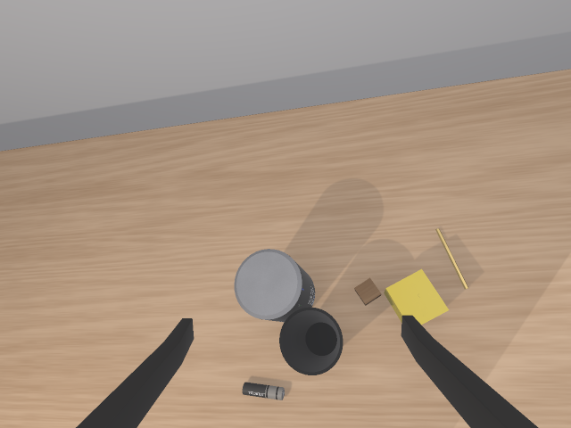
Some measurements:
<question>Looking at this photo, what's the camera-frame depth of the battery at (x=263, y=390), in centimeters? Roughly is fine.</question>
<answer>It's about 43 cm away.</answer>
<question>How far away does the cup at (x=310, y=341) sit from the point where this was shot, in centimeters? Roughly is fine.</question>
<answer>Close to 44 cm.</answer>
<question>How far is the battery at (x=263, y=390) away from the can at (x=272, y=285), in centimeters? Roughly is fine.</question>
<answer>That's roughly 15 cm.</answer>
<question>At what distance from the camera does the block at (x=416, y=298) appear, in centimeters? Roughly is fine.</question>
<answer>Depth: 39 cm.</answer>
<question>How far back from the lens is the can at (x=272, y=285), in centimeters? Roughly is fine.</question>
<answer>The depth is 37 cm.</answer>
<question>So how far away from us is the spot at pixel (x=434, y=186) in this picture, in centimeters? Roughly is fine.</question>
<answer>Somewhere near 48 cm.</answer>
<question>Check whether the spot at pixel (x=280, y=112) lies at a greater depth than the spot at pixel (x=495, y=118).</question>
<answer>Yes</answer>
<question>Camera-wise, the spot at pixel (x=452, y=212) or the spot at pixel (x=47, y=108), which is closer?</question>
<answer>That would be the spot at pixel (x=452, y=212).</answer>
